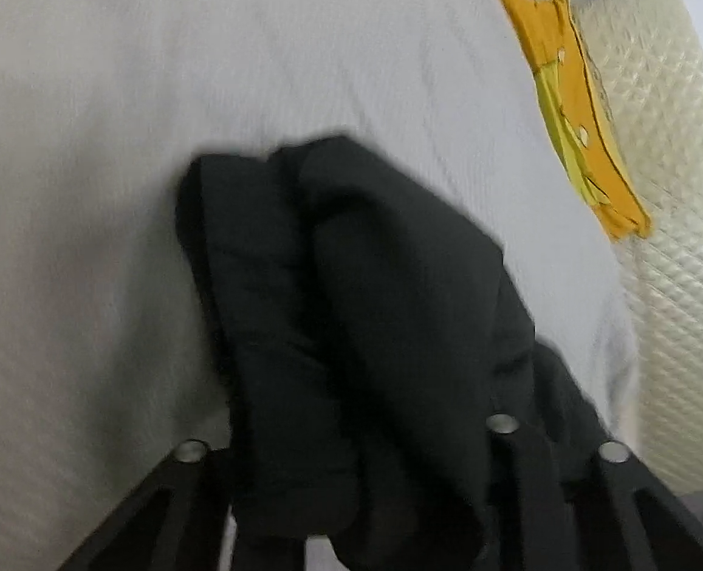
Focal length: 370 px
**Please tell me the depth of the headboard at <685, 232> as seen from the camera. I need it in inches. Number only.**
26.0

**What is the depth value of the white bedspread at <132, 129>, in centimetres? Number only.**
9.2

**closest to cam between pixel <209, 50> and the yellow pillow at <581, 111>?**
pixel <209, 50>

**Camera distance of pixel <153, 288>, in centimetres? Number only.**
9.7

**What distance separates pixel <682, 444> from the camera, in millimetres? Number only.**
801

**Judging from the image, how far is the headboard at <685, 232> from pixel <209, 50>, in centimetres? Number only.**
104.9

